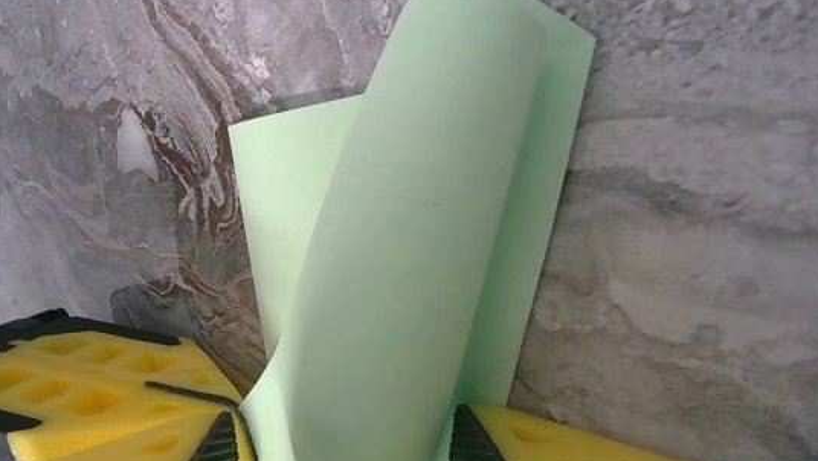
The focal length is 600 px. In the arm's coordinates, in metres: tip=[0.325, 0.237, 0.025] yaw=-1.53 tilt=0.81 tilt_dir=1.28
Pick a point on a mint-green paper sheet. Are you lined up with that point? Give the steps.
Mint-green paper sheet: pixel (400, 202)
Spot straight below the gripper: (346, 437)
Offset right in the image ≈ 0.009 m
Offset up in the image ≈ 0.038 m
Image right, in the arm's axes = (cos(yaw), sin(yaw)) = (cos(-1.53), sin(-1.53)) = (0.041, -0.999)
Image up, in the arm's axes = (-sin(yaw), cos(yaw)) = (0.999, 0.041)
Move = offset right × image right + offset up × image up = 0.009 × (0.041, -0.999) + 0.038 × (0.999, 0.041) = (0.038, -0.007) m
New position = tip + move = (0.325, 0.237) + (0.038, -0.007) = (0.363, 0.230) m
Length of the move = √(0.038² + (-0.007)²) = 0.039 m
Lined up (within 0.02 m)? 0.039 ≥ 0.02, so no
